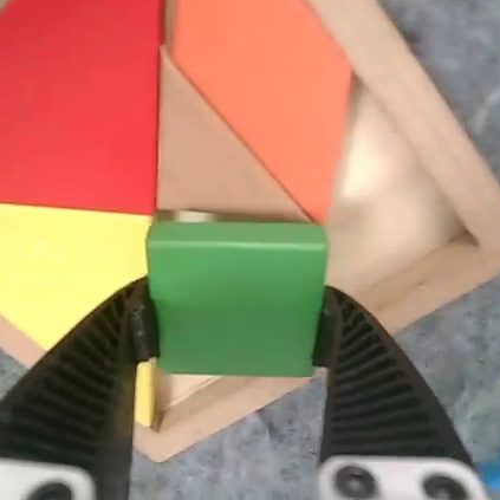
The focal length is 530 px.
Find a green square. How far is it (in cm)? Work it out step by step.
Location: (235, 286)
Edge pixels: (153, 299), (322, 299)
Apparent size = 322 − 153 = 169 px
Actual size ≈ 3.7 cm
Distance from the camera = focal length × actual size / apparent size = 530 × 3.7 / 169 = 11.6 cm
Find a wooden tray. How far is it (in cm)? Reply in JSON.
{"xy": [424, 227], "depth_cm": 12.9}
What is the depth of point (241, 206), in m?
0.121
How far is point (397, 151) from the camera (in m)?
0.119
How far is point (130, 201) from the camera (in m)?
0.120
